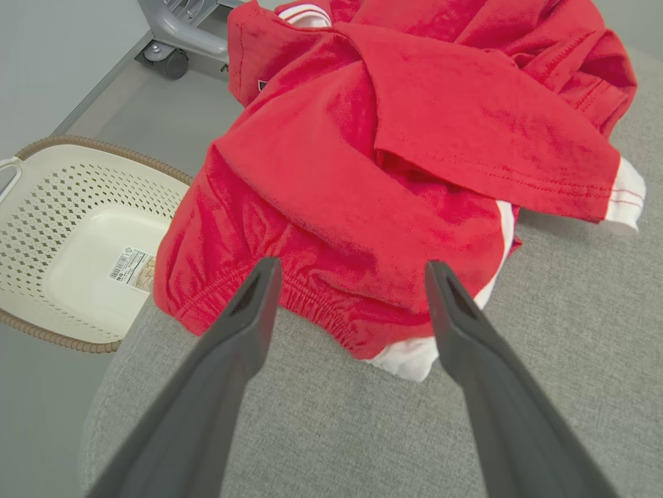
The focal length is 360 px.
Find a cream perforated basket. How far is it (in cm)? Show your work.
Position in the image: (27, 227)
Edge pixels: (23, 331), (92, 140)
Apparent size = sqrt((92 - 23)**2 + (331 - 140)**2) = 203 px
Physical size ~ 24.8 cm
Depth = focal length * physical size / apparent size = 360 * 24.8 / 203 = 44.0 cm
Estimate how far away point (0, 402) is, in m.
0.490
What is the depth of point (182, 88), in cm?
68.9
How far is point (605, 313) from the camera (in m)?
0.184
